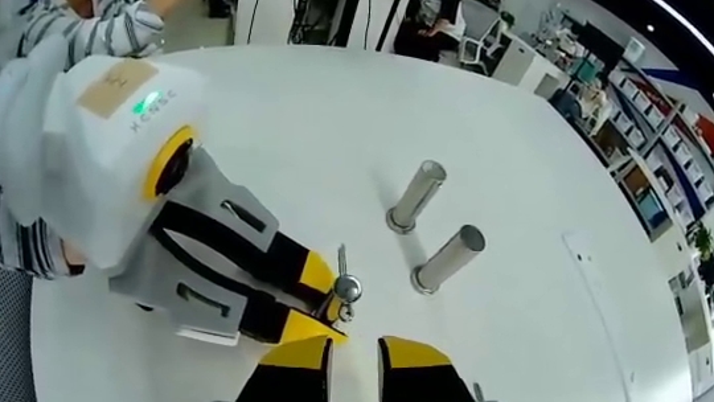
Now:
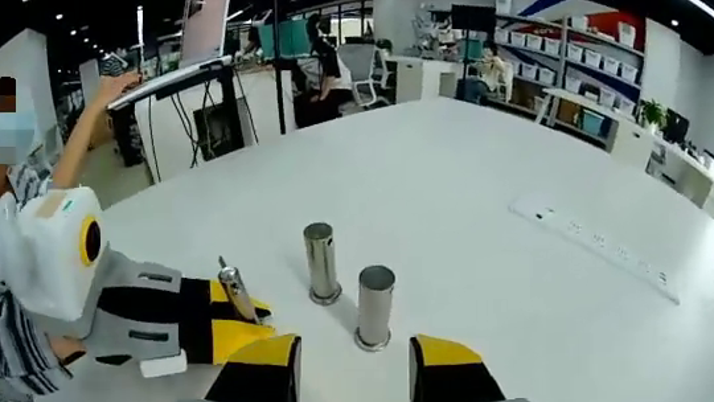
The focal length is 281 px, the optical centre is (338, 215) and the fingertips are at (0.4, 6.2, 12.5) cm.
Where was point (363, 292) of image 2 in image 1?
[452, 244]
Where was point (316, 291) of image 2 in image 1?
[394, 216]
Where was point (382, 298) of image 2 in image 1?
[466, 256]
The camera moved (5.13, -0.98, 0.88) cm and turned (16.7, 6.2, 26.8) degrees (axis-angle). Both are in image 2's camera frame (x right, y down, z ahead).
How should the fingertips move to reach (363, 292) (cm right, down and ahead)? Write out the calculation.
Match in image 1: (452, 244)
Lens distortion: too large to triangulate
Estimated depth ~ 15.0 cm
Right of the camera ~ 1.4 cm
Down from the camera ~ 4.3 cm
From the fingertips = (right, down, depth) - fingertips = (1.4, 4.3, 15.0) - (0.4, 6.2, 12.5) = (1.0, -1.9, 2.5) cm
Between the fingers? no
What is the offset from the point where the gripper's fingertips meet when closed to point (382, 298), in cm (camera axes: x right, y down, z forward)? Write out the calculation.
Match in image 1: (466, 256)
Lens distortion: too large to triangulate
Estimated depth ~ 14.7 cm
Right of the camera ~ 2.4 cm
Down from the camera ~ 4.5 cm
From the fingertips = (right, down, depth) - fingertips = (2.4, 4.5, 14.7) - (0.4, 6.2, 12.5) = (2.0, -1.7, 2.2) cm
Between the fingers? no
